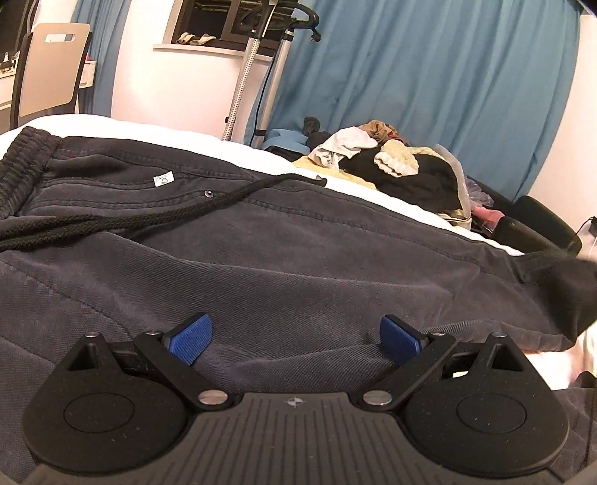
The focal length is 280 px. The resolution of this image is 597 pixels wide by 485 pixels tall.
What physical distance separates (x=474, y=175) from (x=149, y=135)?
1638 mm

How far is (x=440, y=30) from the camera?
0.926m

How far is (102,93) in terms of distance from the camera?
113.9 centimetres

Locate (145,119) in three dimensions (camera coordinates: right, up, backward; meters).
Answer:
(-0.851, 0.748, -1.309)

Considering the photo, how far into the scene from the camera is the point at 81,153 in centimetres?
19.7

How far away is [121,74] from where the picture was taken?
1.149 meters

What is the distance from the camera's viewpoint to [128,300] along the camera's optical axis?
0.144m

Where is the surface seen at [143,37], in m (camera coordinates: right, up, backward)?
(-0.844, 1.187, -1.043)

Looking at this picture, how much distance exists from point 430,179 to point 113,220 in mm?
1006

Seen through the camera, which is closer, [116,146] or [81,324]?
[81,324]

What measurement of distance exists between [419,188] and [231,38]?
48.54 inches

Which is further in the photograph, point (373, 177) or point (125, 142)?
point (373, 177)

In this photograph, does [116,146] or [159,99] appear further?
[159,99]

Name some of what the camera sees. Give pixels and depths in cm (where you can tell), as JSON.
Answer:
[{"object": "bed", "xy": [157, 129]}, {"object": "teal curtain", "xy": [429, 93], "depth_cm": 114.1}, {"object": "thick braided black drawstring", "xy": [149, 220], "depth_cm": 19.3}]

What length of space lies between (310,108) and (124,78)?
1107 millimetres

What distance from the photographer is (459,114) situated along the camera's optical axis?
1171 millimetres

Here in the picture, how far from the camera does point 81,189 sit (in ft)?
0.622

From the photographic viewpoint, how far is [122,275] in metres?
0.150
